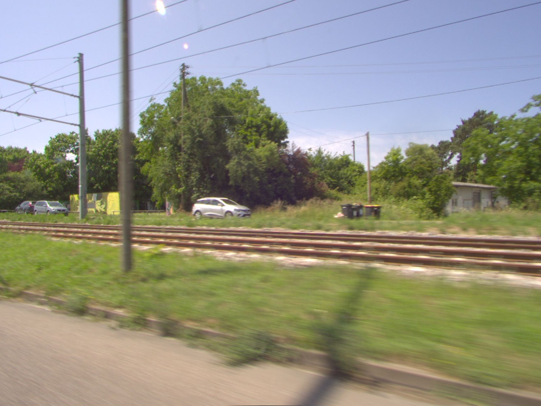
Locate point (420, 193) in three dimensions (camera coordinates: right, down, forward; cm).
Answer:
(1419, -85, 3171)

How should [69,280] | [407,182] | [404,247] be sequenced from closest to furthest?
[69,280], [404,247], [407,182]

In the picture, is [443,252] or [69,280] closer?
[69,280]

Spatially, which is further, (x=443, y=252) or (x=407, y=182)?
(x=407, y=182)

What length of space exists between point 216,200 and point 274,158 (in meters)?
6.97

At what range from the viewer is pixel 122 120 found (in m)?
5.67

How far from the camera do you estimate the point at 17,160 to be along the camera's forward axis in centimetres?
6691

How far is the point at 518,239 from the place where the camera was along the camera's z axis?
31.1 ft

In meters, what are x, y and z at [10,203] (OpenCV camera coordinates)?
(-41.87, 0.12, 52.89)

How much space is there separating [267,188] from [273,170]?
10.7 ft

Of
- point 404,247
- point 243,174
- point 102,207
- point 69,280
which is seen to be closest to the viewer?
point 69,280

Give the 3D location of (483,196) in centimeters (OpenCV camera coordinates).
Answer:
(3129, -98, 4924)

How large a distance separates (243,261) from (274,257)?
825 mm

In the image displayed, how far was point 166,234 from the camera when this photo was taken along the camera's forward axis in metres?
11.7

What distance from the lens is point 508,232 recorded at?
9864mm

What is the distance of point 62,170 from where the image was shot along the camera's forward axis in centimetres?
5526

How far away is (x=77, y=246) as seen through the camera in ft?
27.1

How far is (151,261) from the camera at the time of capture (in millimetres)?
6476

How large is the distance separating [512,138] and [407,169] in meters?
9.11

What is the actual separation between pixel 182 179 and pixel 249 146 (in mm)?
6373

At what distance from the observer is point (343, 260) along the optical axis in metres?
6.40

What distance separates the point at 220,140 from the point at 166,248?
18187 millimetres

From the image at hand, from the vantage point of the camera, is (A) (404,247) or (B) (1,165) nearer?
(A) (404,247)
